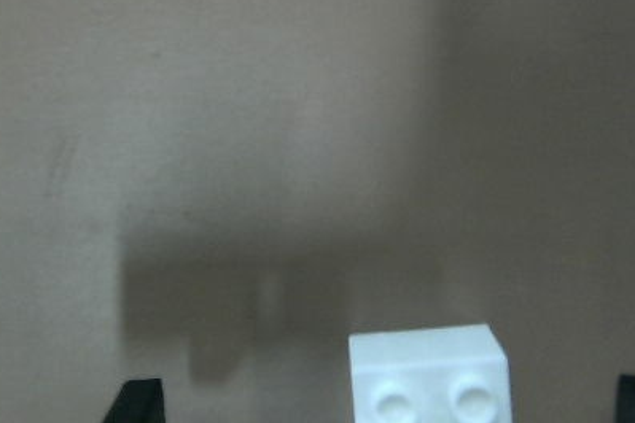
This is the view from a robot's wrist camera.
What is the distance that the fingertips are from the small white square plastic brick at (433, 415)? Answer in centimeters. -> Roughly 1.2 centimeters.
